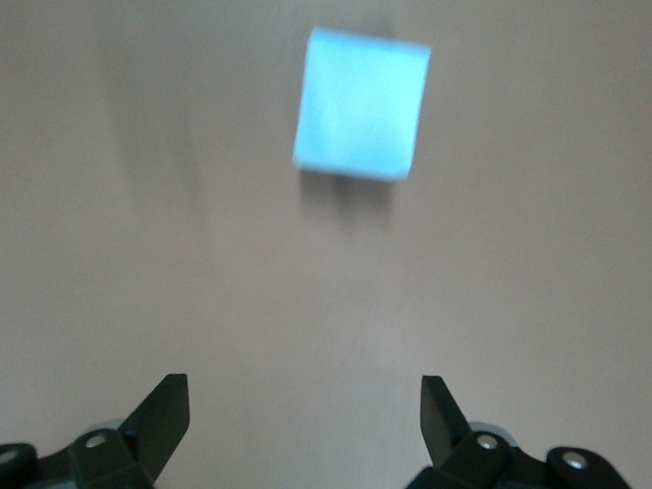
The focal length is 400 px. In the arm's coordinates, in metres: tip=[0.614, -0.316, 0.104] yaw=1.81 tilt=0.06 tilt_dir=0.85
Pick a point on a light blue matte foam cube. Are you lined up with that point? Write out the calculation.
Light blue matte foam cube: at (363, 80)
Going straight down, the gripper lands at: (309, 318)
Gap right in the picture ≈ 0.032 m
Gap up in the picture ≈ 0.139 m
Picture right, in the arm's axes = (cos(yaw), sin(yaw)) = (cos(1.81), sin(1.81)) = (-0.237, 0.972)
Picture up, in the arm's axes = (-sin(yaw), cos(yaw)) = (-0.972, -0.237)
Move = gap right × picture right + gap up × picture up = 0.032 × (-0.237, 0.972) + 0.139 × (-0.972, -0.237) = (-0.143, -0.002) m
Goal = tip + move = (0.614, -0.316) + (-0.143, -0.002) = (0.471, -0.318) m
Distance to move = √((-0.143)² + (-0.002)²) = 0.143 m
Lined up (within 0.02 m)? 0.143 ≥ 0.02, so no
